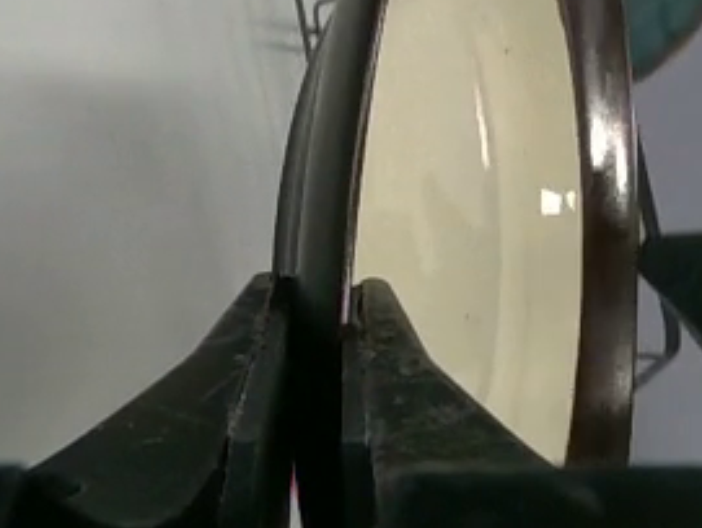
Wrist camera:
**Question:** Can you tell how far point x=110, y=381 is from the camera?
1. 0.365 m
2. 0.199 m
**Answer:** 1.

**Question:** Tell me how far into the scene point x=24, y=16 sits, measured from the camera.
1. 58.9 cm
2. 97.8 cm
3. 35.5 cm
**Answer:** 3.

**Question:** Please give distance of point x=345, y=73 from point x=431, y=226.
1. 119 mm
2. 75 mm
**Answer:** 2.

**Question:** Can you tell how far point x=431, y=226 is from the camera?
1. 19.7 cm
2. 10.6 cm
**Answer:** 1.

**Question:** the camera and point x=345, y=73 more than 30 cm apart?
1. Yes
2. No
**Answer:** 2.

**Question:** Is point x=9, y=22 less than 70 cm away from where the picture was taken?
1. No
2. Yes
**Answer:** 2.

